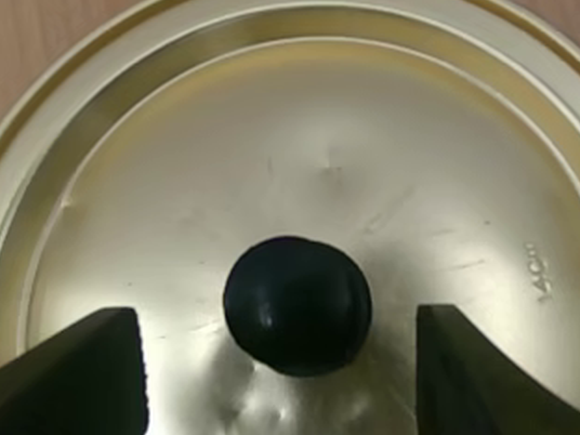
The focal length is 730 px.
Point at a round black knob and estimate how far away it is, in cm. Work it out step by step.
Location: (296, 292)
Edge pixels: (230, 271), (363, 338)
Span in pixels = sqrt((363 - 230)^2 + (338 - 271)^2) = 149 px
True span: about 2.7 cm
Distance from the camera = focal length * true span / span in pixels = 730 * 2.7 / 149 = 13.2 cm
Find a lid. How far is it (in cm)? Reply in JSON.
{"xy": [370, 110], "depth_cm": 16.9}
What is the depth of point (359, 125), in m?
0.168
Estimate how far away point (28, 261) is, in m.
0.169
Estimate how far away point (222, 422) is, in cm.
14.9
